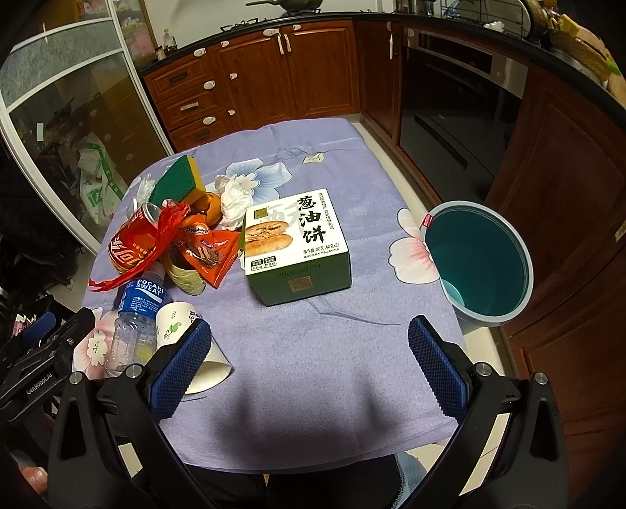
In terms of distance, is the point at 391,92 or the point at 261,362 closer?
the point at 261,362

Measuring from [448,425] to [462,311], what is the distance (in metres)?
0.161

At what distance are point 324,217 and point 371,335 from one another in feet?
0.412

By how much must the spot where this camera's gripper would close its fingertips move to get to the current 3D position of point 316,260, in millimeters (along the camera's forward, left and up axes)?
(77, -4, 29)

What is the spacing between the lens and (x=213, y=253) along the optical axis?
0.280m

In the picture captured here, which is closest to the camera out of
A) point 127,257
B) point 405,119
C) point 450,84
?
point 127,257

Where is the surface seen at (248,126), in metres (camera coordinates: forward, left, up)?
(1.325, 0.382, 0.784)

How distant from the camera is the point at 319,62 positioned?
1.054 m

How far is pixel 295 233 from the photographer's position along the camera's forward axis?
0.730 feet

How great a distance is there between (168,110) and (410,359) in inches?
63.44

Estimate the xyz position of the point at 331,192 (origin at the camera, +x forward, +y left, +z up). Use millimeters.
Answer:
(351, -32, 90)

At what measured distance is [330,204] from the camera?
240 mm

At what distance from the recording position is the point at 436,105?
625 mm

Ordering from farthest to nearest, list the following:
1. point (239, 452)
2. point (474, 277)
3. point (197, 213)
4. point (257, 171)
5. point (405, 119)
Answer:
point (405, 119) → point (474, 277) → point (257, 171) → point (197, 213) → point (239, 452)

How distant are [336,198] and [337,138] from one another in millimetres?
181

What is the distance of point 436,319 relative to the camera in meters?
0.222

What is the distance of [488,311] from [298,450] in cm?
45.7

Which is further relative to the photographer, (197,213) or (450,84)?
(450,84)

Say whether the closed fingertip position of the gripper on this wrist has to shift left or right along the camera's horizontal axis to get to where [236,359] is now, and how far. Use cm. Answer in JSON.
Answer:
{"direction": "left", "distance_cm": 7.8}

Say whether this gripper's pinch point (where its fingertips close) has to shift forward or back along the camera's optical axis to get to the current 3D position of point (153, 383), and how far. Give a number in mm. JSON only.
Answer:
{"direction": "back", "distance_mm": 71}

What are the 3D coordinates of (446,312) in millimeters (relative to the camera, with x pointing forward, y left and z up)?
(224, -148, -65)

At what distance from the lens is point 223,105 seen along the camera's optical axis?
1.167m

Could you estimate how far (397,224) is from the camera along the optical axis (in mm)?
300

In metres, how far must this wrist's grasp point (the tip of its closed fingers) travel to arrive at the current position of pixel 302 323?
0.120

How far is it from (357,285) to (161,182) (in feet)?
1.074

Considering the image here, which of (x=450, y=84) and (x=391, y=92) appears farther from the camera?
(x=391, y=92)

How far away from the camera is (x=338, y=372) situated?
20.9 cm
